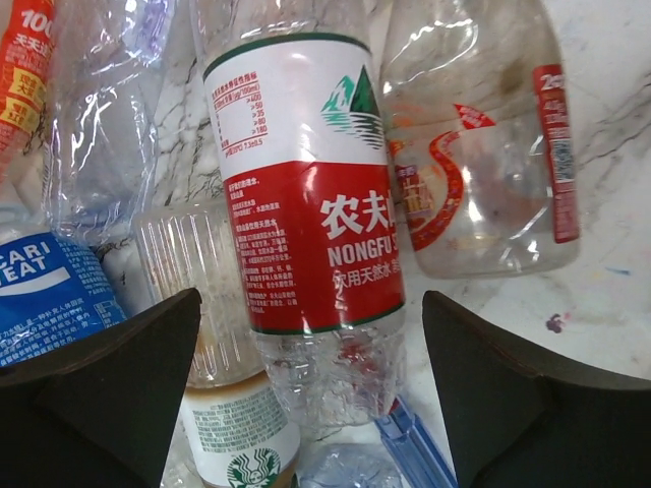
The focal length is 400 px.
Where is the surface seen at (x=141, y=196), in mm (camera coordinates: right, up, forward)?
(-91, 25, 193)

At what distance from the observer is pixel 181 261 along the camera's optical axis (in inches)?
6.35

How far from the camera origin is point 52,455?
6.9cm

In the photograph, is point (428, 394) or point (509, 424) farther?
point (428, 394)

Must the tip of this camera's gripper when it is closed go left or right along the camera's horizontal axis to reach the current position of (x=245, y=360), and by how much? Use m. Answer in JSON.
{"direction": "left", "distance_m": 0.028}

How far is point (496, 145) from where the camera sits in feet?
0.423

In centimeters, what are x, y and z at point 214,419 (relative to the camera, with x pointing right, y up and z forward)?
(-4.9, -7.3, 17.0)

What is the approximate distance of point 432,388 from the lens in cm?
20.8

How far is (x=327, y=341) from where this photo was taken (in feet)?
0.419

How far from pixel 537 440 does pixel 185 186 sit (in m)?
0.185

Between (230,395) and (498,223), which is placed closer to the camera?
(498,223)

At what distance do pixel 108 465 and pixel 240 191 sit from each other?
81 mm

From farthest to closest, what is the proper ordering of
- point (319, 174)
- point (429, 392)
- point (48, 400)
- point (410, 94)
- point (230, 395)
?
point (429, 392) > point (230, 395) > point (410, 94) > point (319, 174) > point (48, 400)

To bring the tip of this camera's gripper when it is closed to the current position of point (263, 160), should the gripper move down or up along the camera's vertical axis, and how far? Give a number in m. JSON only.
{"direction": "up", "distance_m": 0.046}

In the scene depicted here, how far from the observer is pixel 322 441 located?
22.6 centimetres

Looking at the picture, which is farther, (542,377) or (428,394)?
(428,394)

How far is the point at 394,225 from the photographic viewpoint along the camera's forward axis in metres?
0.142

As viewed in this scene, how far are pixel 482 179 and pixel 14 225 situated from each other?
211mm

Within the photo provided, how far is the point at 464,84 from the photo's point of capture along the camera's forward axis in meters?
0.136

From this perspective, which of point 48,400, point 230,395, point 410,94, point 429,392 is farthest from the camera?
point 429,392

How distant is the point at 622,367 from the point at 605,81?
0.132 meters

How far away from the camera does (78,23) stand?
0.532ft

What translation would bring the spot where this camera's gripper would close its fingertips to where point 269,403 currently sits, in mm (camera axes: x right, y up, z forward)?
(-20, -49, 27)

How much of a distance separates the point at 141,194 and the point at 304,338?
0.118m

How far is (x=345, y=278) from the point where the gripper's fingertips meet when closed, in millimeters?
29

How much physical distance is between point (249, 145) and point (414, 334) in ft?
0.421

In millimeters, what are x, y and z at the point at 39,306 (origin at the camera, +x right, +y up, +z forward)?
(-131, -26, 178)
